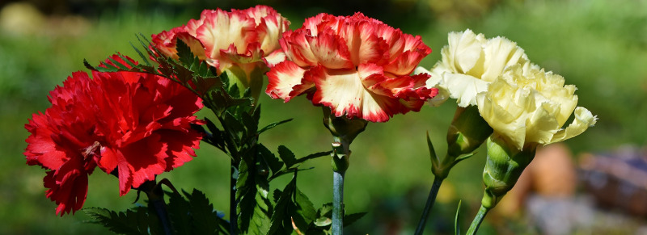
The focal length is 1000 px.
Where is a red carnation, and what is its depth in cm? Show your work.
Location: (112, 132)
Edges: (27, 158), (200, 105)
Span in the image = √((200 - 27)² + (158 - 105)²) = 181 px
Physical span ≈ 6.5 cm
Distance from the camera = focal length × physical span / span in the image = 1000 × 6.5 / 181 = 35.9 cm
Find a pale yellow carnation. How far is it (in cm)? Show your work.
Location: (471, 65)
Edges: (427, 86), (516, 44)
Span in the image = √((516 - 427)² + (86 - 44)²) = 98 px
Physical span ≈ 3.9 cm
Distance from the camera = focal length × physical span / span in the image = 1000 × 3.9 / 98 = 39.8 cm
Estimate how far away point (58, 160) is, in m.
0.361
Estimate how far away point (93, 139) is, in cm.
35.5
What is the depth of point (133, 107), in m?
0.360
